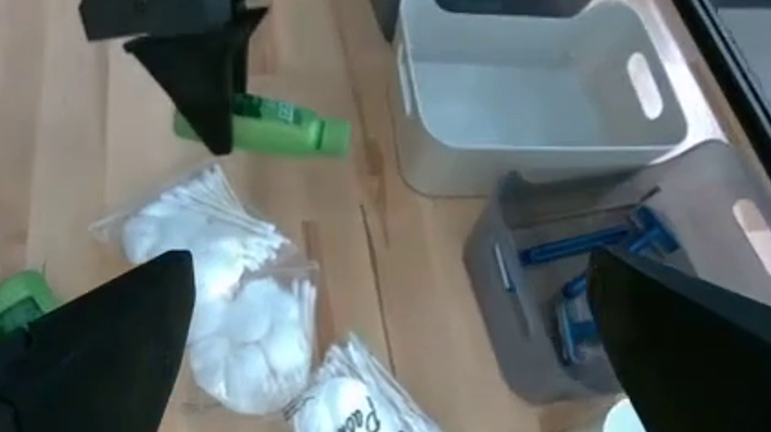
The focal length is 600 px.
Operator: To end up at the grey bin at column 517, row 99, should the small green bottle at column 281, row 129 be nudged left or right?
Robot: right
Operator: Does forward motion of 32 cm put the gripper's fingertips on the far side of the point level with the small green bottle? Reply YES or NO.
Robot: YES
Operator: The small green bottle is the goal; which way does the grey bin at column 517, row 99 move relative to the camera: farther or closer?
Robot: closer
